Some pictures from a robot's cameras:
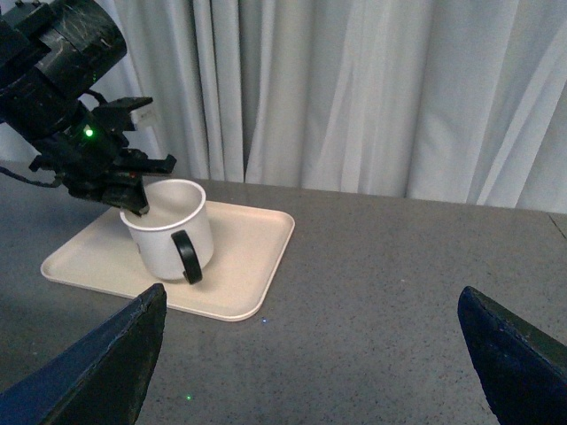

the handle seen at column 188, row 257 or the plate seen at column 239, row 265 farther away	the plate
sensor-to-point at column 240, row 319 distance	40.1 cm
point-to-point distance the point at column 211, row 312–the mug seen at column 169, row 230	10.8 cm
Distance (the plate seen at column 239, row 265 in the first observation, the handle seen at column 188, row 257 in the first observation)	11.1 cm
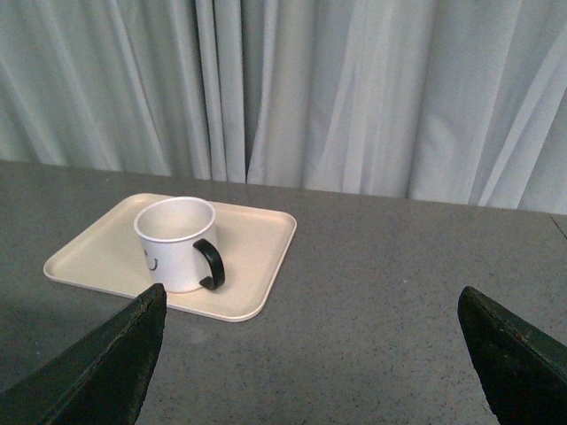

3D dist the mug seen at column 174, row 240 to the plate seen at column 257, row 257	14.1 cm
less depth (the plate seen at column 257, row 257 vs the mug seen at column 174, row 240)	the mug
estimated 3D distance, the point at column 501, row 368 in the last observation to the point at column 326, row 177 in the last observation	57.4 cm
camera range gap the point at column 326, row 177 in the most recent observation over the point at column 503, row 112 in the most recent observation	14.0 cm
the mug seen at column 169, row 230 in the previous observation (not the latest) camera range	38.4 cm
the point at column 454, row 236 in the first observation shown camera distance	54.4 cm
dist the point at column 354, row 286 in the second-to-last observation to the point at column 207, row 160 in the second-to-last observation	40.9 cm
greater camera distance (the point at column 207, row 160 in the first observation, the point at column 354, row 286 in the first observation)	the point at column 207, row 160 in the first observation
